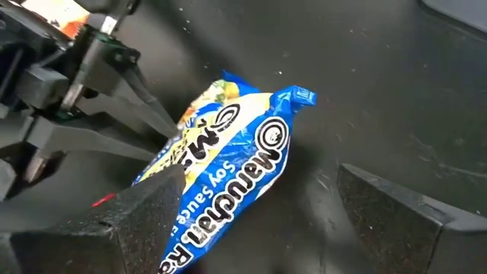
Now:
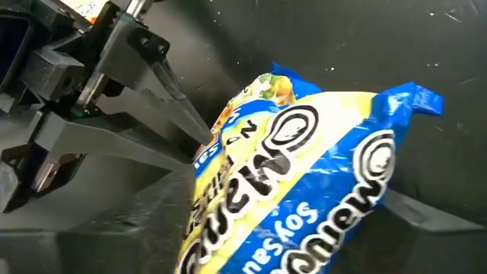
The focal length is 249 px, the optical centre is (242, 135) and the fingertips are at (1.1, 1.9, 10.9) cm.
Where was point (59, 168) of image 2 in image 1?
[47, 162]
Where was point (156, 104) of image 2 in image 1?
[130, 108]
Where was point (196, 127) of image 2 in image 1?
[164, 125]
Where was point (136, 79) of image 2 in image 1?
[112, 88]
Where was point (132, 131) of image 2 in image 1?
[111, 129]
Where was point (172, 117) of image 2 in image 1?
[144, 118]
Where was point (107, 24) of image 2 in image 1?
[85, 41]
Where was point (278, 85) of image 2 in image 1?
[228, 90]
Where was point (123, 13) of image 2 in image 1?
[98, 32]
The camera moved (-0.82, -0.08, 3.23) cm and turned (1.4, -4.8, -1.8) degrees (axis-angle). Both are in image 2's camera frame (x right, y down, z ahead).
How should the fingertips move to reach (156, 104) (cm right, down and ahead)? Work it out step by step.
In image 1: (130, 108)
Lens distortion: small
With the camera's turn undone = (130, 108) rotated by (-1.4, 4.8, 1.8) degrees = (155, 112)
Parallax in y = 112 − 104 = 8 px, too small to triangulate
Estimated depth ≈ 14.0 cm
Right of the camera = (x − centre x) × depth ÷ focal length = (156 − 242) × 14.0 ÷ 249 = -4.8 cm
Down from the camera = (y − centre y) × depth ÷ focal length = (104 − 135) × 14.0 ÷ 249 = -1.7 cm
Offset = (right, down, depth) − fingertips = (-4.8, -1.7, 14.0) − (1.1, 1.9, 10.9) = (-5.9, -3.6, 3.1) cm
Would the fingertips close on that exact spot? no
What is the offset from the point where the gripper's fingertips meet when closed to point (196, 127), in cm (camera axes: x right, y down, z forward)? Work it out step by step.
In image 1: (164, 125)
Lens distortion: small
With the camera's turn undone = (164, 125) rotated by (-1.4, 4.8, 1.8) degrees = (187, 129)
Parallax in x = 187 − 196 = -9 px, too small to triangulate
Estimated depth ≈ 14.4 cm
Right of the camera = (x − centre x) × depth ÷ focal length = (196 − 242) × 14.4 ÷ 249 = -2.7 cm
Down from the camera = (y − centre y) × depth ÷ focal length = (127 − 135) × 14.4 ÷ 249 = -0.5 cm
Offset = (right, down, depth) − fingertips = (-2.7, -0.5, 14.4) − (1.1, 1.9, 10.9) = (-3.8, -2.4, 3.5) cm
Would the fingertips close on that exact spot? no
